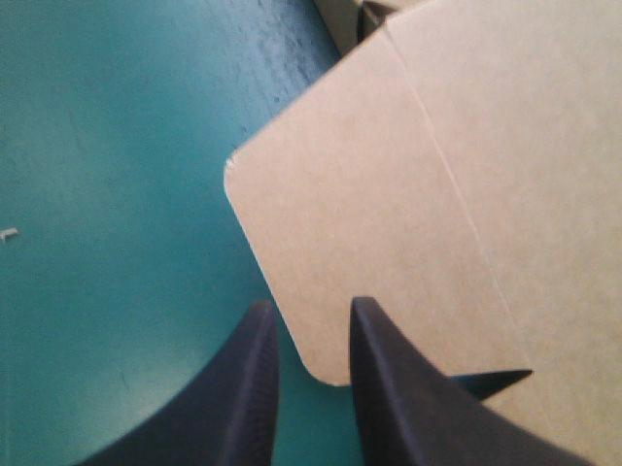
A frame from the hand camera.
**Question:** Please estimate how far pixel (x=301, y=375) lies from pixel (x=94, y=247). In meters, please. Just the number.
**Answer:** 0.155

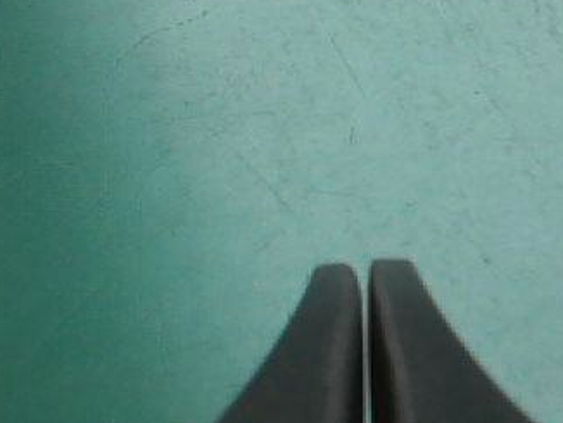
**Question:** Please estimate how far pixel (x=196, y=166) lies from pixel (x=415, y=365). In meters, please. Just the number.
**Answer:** 0.200

